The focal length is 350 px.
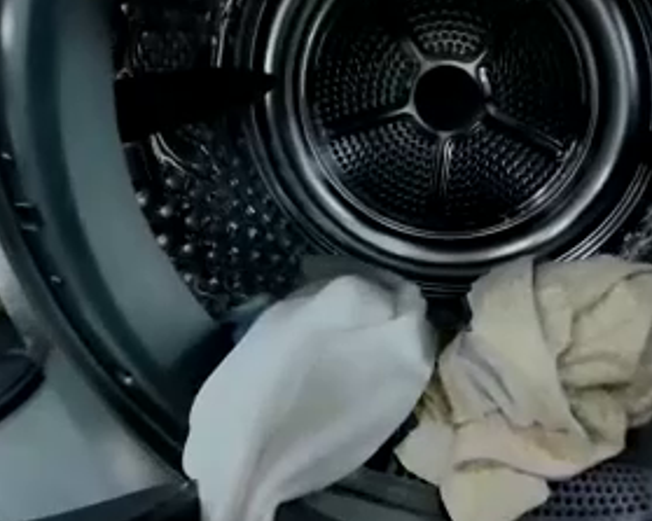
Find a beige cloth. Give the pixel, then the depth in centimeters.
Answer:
[548,374], 17.5 centimeters

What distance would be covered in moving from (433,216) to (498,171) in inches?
4.50

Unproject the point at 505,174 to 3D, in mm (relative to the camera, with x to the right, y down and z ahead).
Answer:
(259, -126, 508)

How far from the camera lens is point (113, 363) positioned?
0.170 m

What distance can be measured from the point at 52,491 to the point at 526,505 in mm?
627

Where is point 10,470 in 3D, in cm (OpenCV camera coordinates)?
(-52.6, 35.6, 38.3)

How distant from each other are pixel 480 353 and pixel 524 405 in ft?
0.125

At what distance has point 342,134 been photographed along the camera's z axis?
0.547m

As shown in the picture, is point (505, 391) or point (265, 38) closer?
point (505, 391)

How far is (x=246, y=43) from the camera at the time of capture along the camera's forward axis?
45.8cm

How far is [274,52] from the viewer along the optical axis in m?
0.487

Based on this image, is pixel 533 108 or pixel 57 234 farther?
pixel 533 108

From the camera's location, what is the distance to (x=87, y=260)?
0.137 m

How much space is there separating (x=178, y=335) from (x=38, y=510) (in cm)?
50.3

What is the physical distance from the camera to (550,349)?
0.589ft

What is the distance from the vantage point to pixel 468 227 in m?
0.546

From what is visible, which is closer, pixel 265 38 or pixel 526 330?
pixel 526 330

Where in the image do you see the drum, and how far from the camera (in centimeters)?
(452, 94), 49.0 centimeters

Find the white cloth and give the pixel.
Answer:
(290,412)

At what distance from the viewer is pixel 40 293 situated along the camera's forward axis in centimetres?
13.3
